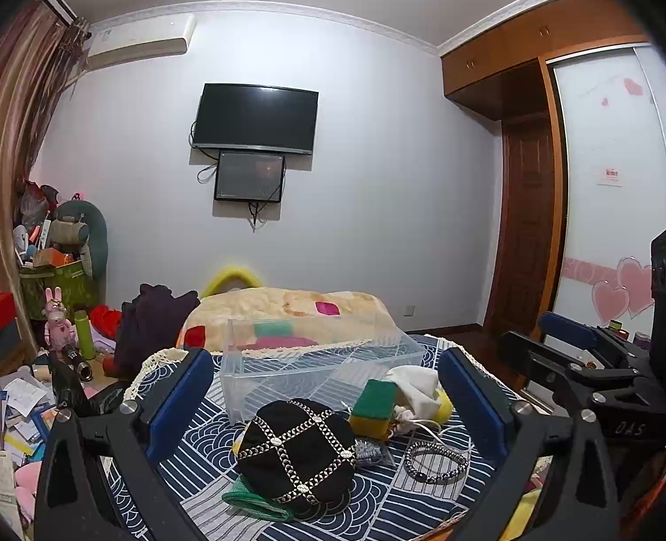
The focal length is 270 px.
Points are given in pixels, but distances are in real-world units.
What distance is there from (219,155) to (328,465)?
1.59 metres

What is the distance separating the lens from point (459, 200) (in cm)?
199.4

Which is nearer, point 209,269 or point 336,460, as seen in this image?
point 336,460

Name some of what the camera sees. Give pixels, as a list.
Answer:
- black chain-patterned fabric pouch (298, 451)

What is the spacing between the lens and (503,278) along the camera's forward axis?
6.736 ft

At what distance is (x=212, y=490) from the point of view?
16.8 cm

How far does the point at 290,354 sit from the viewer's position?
44.5 cm

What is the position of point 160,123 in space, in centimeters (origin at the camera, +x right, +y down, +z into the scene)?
(-106.0, -91.7, 124.4)

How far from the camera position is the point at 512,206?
1.94 metres

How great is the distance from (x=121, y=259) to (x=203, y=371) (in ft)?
5.85

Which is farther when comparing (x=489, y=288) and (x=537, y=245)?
(x=489, y=288)

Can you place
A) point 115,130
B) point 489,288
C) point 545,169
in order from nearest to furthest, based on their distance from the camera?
point 115,130
point 545,169
point 489,288

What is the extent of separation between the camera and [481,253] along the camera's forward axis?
218.5 centimetres

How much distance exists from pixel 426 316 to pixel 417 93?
1797 mm

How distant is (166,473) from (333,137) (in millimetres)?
1785

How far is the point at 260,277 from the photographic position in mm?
1648

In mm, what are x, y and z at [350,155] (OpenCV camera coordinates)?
(118, -751, 1660)

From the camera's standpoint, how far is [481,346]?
1995mm
